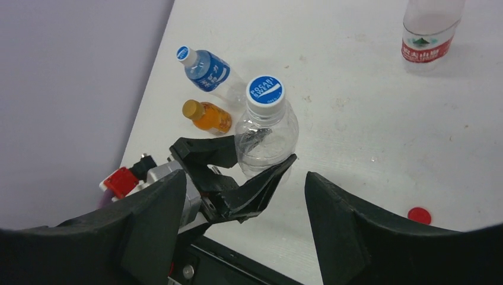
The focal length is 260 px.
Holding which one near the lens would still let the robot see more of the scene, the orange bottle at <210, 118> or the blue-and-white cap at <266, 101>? the blue-and-white cap
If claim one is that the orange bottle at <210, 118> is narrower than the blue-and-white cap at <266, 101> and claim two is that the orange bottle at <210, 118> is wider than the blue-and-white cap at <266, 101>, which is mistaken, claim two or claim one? claim one
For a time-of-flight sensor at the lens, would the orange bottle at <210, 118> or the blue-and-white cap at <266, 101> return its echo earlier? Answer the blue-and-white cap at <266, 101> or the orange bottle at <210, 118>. the blue-and-white cap
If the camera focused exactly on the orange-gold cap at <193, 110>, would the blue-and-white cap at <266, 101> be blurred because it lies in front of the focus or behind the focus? in front of the focus
